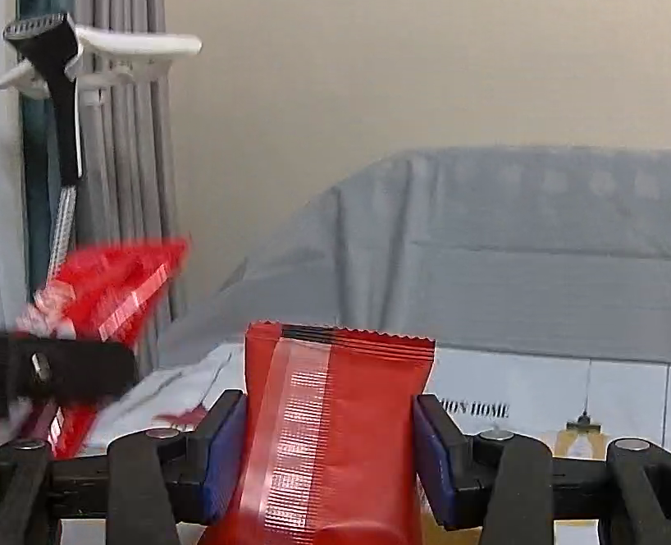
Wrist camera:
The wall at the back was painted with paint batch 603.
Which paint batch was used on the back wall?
The back wall was painted with batch 603.

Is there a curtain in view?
Yes, a grey curtain hangs on the left.

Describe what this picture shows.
A black gripper with blue-lined jaws is around a shiny red packet, with another blurry red packet on the left and a grey cover, a curtain and a beige wall behind.

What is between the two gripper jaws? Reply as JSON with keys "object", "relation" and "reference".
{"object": "red packet", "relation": "between", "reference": "gripper jaws"}

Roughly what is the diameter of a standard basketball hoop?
A standard basketball hoop is about 45 cm (18 inches) across.

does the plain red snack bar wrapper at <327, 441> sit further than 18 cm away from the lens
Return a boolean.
False

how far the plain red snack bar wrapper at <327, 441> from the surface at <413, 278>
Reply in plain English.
approx 66.4 cm

